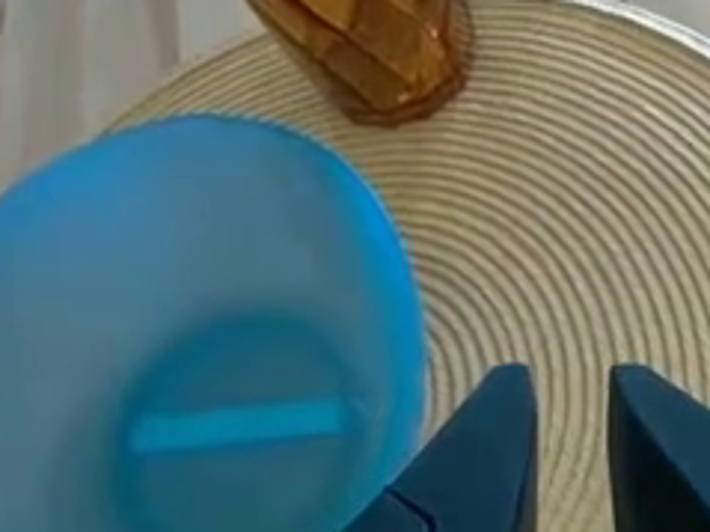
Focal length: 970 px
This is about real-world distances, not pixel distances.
The Euclidean distance from pixel (557, 7) to pixel (164, 102) measures 6.7 inches.
Going straight from pixel (660, 289) to pixel (402, 319) covers 3.7 inches.
Seen from the camera, pixel (660, 289) lies at a depth of 12.0 inches.
The camera sees pixel (316, 331) at a depth of 13.4 inches.
